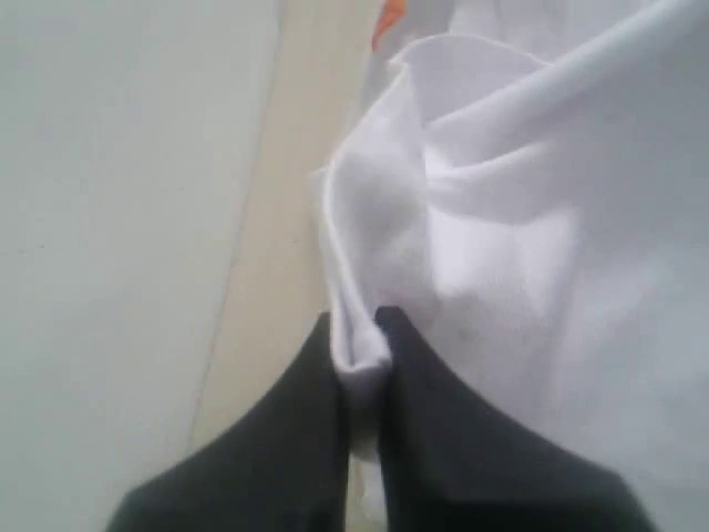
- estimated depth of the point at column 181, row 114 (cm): 30.1
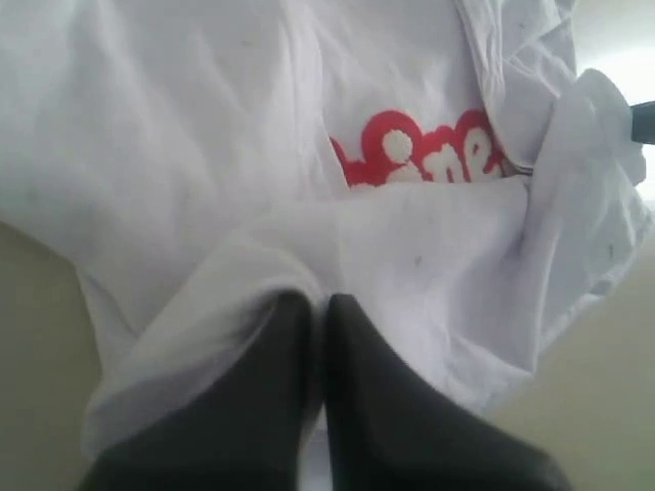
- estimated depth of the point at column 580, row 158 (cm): 32.5
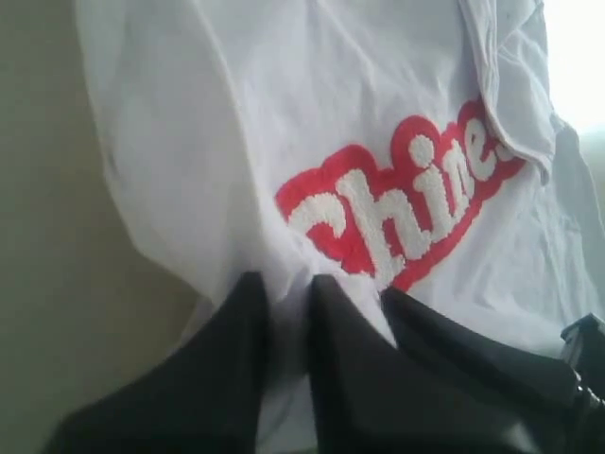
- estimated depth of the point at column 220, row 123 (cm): 15.2
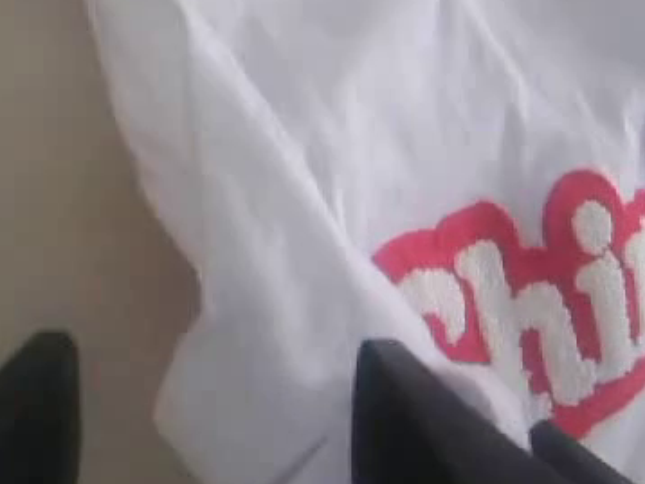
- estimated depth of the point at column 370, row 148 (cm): 24.1
